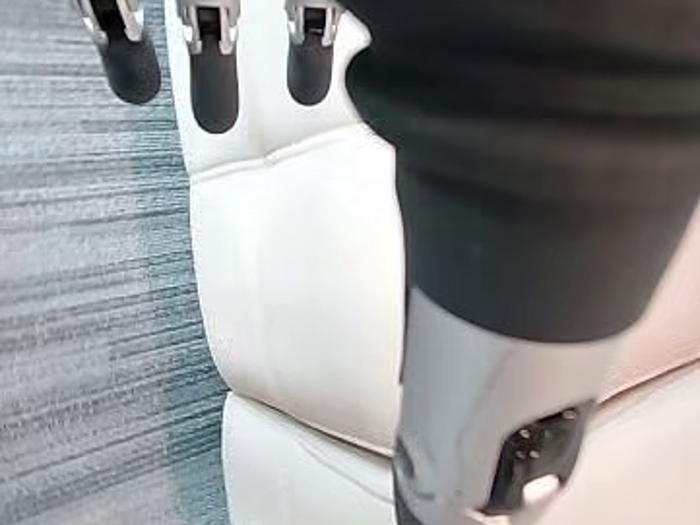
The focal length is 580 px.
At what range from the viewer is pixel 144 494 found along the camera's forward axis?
622 mm

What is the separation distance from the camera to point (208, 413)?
65.8 centimetres

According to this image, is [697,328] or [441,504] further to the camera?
[697,328]

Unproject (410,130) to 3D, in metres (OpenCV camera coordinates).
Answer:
(0.006, -0.014, 0.062)

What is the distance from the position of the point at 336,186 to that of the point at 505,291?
0.32 metres

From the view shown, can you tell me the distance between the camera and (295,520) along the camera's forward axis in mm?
456

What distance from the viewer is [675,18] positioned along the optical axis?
52mm

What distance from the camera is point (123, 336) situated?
0.61 m

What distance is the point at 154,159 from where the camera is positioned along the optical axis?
61.9 centimetres

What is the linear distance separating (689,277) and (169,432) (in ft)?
1.69

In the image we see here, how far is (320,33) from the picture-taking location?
0.15 meters

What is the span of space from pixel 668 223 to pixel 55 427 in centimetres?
62.7

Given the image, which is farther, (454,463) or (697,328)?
(697,328)

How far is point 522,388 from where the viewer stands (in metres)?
0.07

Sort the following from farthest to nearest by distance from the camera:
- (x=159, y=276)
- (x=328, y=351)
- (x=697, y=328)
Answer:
(x=159, y=276)
(x=697, y=328)
(x=328, y=351)

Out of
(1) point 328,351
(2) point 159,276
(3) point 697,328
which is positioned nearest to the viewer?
(1) point 328,351

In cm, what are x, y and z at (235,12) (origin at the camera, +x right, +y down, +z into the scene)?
(-3.1, -6.6, 15.1)

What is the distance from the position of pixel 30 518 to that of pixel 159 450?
131 millimetres

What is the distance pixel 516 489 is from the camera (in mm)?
81

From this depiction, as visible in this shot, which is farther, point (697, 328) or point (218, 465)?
point (218, 465)

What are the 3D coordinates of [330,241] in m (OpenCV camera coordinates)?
(-0.013, -0.014, 0.379)

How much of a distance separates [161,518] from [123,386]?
14.8cm
